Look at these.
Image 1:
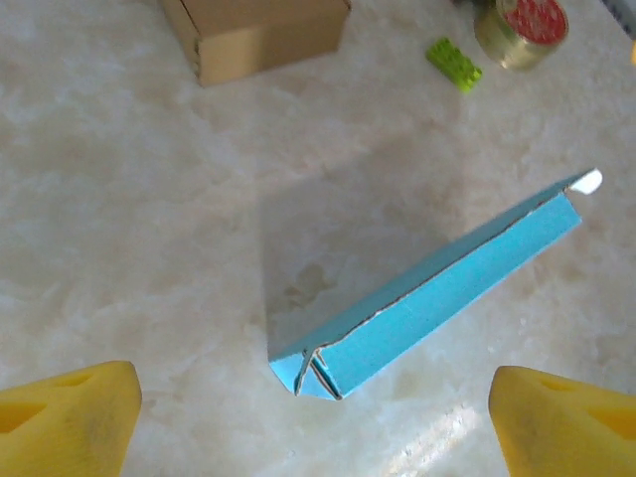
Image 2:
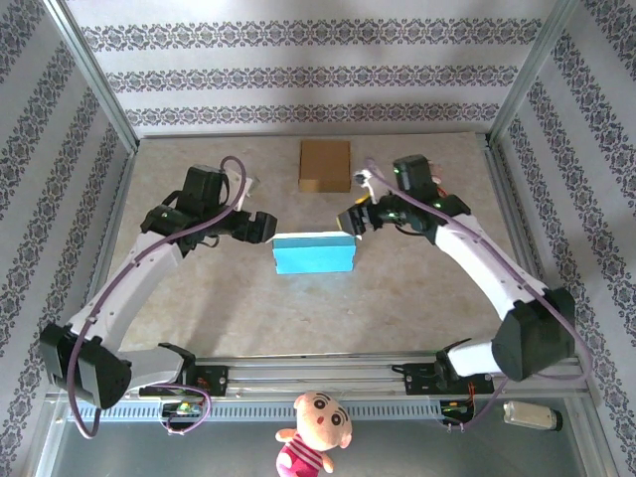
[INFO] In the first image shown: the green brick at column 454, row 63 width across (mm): 32
